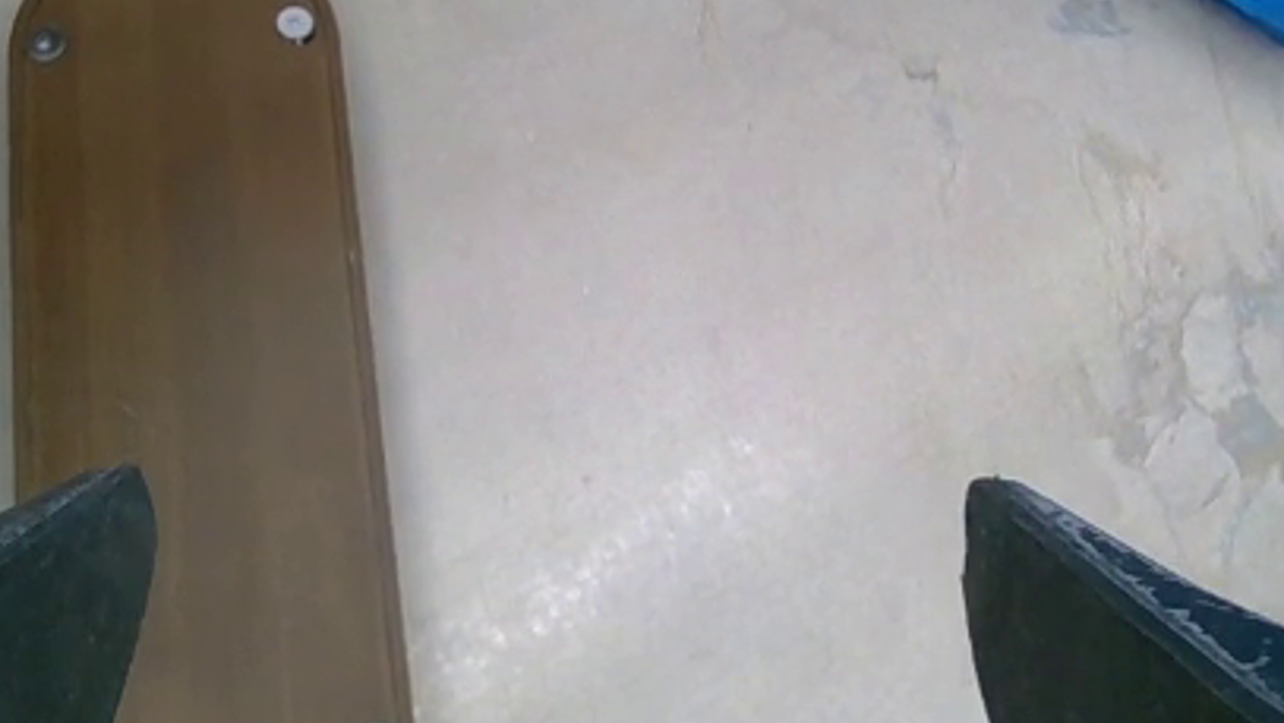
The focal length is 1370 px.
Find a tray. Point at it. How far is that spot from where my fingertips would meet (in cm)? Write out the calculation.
Where the fingertips would meet: pixel (553, 503), depth: about 14.8 cm
Tray: pixel (197, 367), depth: about 39.4 cm
Ahead = object depth - fingertip depth = 39.4 - 14.8 = 24.6 cm
Right of the fingertips: about -11.5 cm
Down from the fingertips: about 0.2 cm
Total distance = sqrt(ahead^2 + right^2 + down^2) = sqrt(24.6^2 + (-11.5)^2 + 0.2^2) = 27.2 cm
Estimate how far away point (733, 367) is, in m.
0.451
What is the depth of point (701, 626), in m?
0.419
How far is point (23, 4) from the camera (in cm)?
42.3
